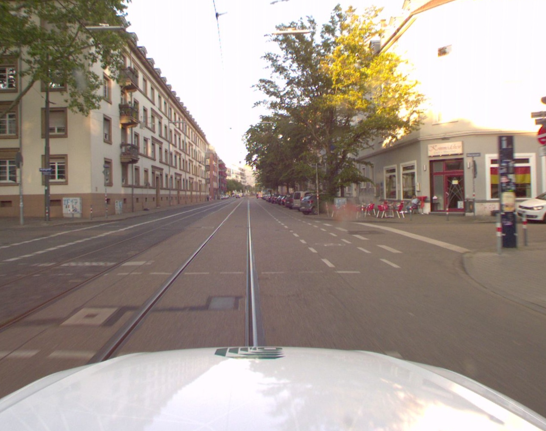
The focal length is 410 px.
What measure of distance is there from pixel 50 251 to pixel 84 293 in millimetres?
6404

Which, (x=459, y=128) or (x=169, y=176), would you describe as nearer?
(x=459, y=128)

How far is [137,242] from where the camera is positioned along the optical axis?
44.5ft

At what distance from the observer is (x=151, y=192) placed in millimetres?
44218

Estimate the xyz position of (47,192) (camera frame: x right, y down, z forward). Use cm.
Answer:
(-1331, -131, 2330)

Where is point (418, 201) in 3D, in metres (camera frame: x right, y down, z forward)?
(8.53, -0.87, 25.39)

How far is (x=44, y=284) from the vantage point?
7.14 metres

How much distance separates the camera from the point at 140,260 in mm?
9696

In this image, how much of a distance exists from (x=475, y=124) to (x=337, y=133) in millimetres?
7634

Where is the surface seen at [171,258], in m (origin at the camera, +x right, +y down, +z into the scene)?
(-2.49, 1.01, 9.86)

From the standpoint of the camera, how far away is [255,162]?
59488mm

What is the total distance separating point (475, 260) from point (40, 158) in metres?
26.9

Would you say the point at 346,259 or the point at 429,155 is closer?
the point at 346,259

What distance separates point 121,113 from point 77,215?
10608mm

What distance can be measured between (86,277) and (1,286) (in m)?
1.43

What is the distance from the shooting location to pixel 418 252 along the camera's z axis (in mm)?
10927

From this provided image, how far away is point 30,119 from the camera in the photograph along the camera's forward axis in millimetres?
26406

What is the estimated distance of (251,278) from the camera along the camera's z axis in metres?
7.65

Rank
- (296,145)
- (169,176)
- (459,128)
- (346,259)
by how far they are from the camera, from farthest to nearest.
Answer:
(169,176) → (296,145) → (459,128) → (346,259)

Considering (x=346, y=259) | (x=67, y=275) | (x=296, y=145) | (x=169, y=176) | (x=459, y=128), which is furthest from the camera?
(x=169, y=176)

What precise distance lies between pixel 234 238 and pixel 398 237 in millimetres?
5531

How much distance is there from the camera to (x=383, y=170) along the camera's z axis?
32.9 m

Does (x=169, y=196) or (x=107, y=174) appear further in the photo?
(x=169, y=196)
